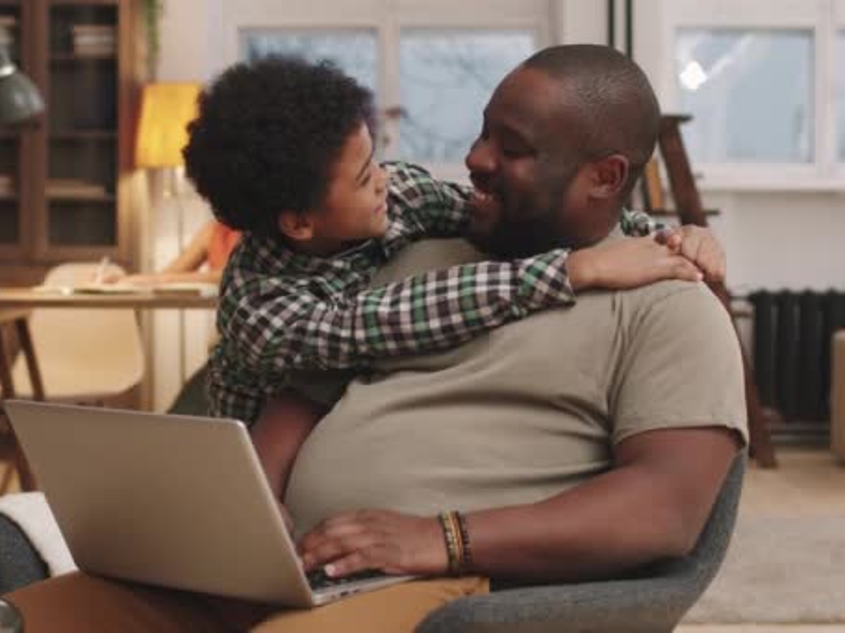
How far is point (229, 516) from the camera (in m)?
1.307
